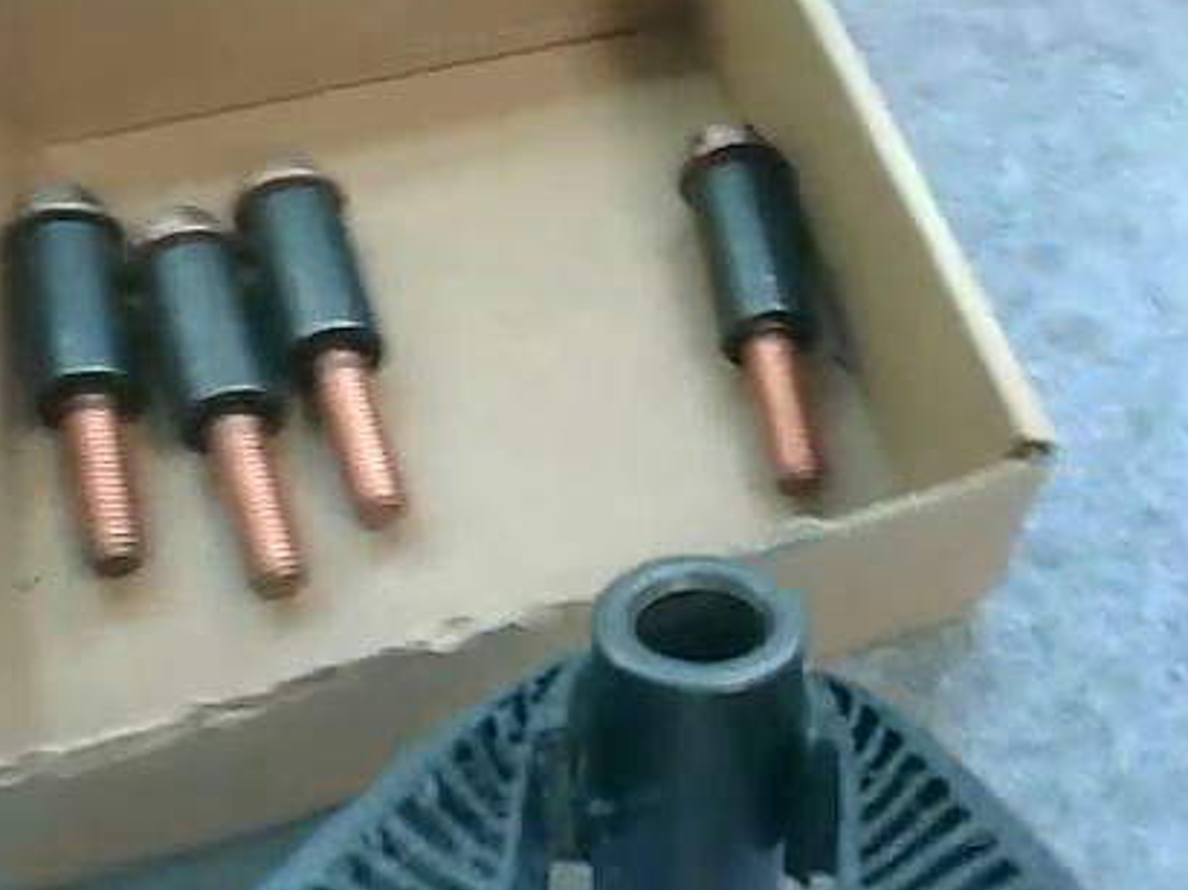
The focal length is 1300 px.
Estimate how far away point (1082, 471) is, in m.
0.228
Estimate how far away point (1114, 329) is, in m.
0.245
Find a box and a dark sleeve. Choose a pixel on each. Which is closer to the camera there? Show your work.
Box: pixel (919, 189), depth ≈ 19.4 cm
Dark sleeve: pixel (685, 755), depth ≈ 11.2 cm
Depths: 11.2 < 19.4
Answer: dark sleeve
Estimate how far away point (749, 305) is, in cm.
22.3
